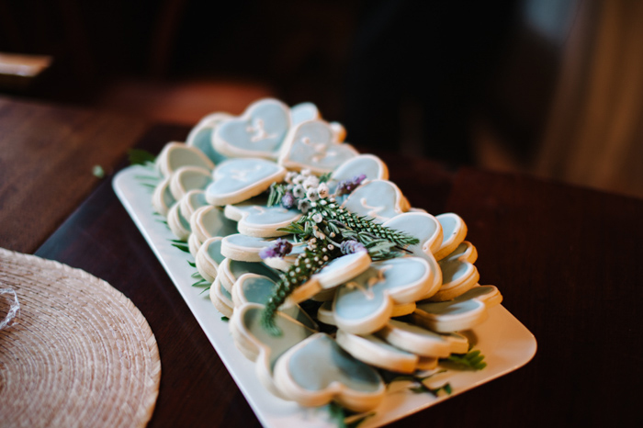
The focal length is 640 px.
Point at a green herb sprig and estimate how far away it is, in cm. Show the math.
Position in the image: (324, 235)
Edge pixels: (262, 316), (363, 178)
Span in the image = sqrt((363 - 262)**2 + (316 - 178)**2) = 171 px
Actual span ~ 13.3 cm
Depth = focal length * actual span / span in the image = 640 * 13.3 / 171 = 49.8 cm
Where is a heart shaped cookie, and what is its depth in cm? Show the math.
Position in the image: (327, 376)
Edge pixels: (276, 362), (384, 392)
Span in the image = sqrt((384 - 276)**2 + (392 - 362)**2) = 112 px
Actual span ~ 7.4 cm
Depth = focal length * actual span / span in the image = 640 * 7.4 / 112 = 42.3 cm
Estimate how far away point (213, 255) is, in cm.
50.9
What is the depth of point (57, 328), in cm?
50.0
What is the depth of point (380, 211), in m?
0.528
